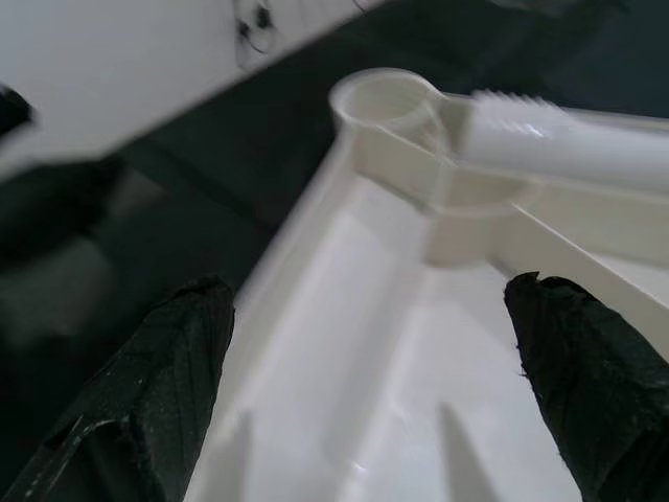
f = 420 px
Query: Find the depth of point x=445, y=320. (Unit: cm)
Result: Roughly 21.6 cm.
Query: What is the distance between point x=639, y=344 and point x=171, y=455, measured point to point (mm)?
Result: Roughly 79 mm.
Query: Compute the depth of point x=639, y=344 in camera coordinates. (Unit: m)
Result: Roughly 0.069 m.
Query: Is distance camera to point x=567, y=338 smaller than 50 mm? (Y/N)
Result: N.
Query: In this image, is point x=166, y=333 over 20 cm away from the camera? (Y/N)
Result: N.
